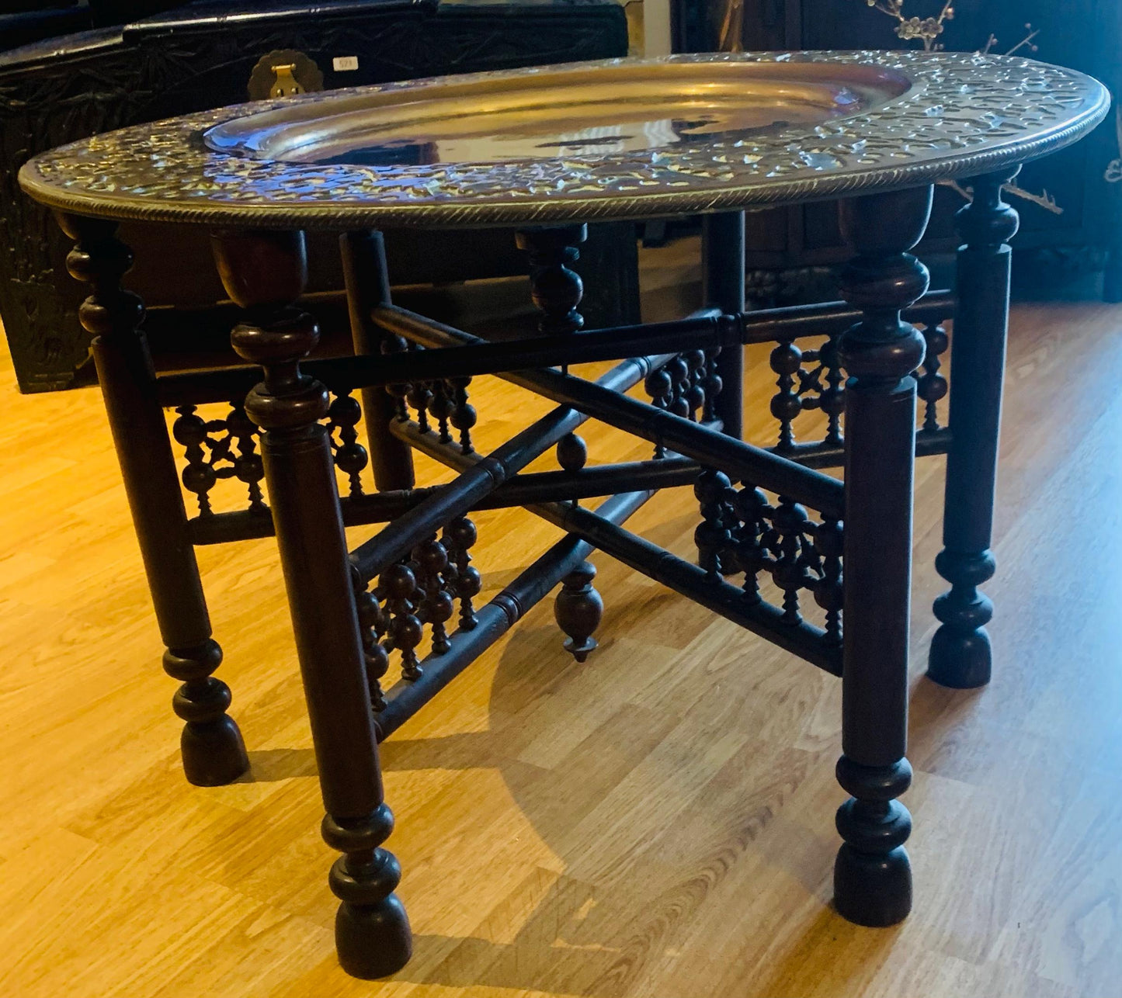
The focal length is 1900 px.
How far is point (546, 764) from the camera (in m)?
1.49
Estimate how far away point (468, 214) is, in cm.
107.3
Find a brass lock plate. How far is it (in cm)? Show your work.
Pixel: (284, 75)
Opposite edges: (249, 81), (320, 70)
Size in the image = sqrt((320 - 249)^2 + (81 - 70)^2) = 72 px
Physical size: about 8.8 cm
Distance from the camera = focal length * physical size / size in the image = 1900 * 8.8 / 72 = 232.2 cm
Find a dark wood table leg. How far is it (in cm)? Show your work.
Pixel: (315, 591)
Opposite edges: (259, 232), (383, 972)
Size in the image = sqrt((383 - 259)^2 + (972 - 232)^2) = 750 px
Physical size: about 47.9 cm
Distance from the camera = focal length * physical size / size in the image = 1900 * 47.9 / 750 = 121.3 cm
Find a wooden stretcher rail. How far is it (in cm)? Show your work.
Pixel: (540, 348)
Opposite edges: (164, 387), (950, 309)
Size in the image = sqrt((950 - 164)^2 + (387 - 309)^2) = 790 px
Physical size: about 59.8 cm
Distance from the camera = focal length * physical size / size in the image = 1900 * 59.8 / 790 = 143.8 cm
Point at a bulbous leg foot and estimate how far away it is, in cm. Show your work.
Pixel: (368, 896)
Opposite edges: (357, 819), (377, 977)
Size in the image = sqrt((377 - 357)^2 + (977 - 819)^2) = 159 px
Physical size: about 10.7 cm
Distance from the camera = focal length * physical size / size in the image = 1900 * 10.7 / 159 = 127.9 cm
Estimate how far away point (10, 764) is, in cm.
155.5
